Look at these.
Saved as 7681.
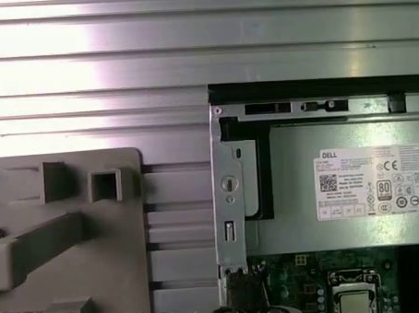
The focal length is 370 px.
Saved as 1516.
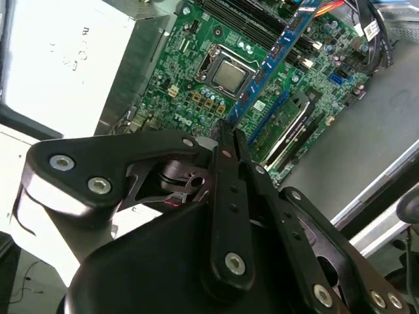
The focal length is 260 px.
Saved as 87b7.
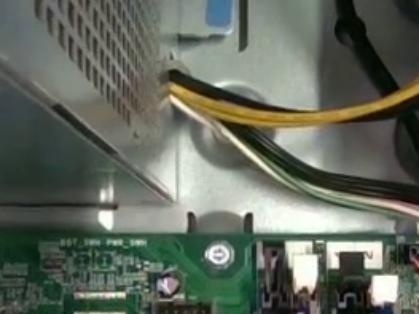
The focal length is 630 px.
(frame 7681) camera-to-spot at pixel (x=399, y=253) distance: 358 millimeters.
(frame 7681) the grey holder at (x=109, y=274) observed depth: 369 millimeters.
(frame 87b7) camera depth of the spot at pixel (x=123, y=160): 114 millimeters.
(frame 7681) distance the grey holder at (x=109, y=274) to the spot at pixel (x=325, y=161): 254 millimeters.
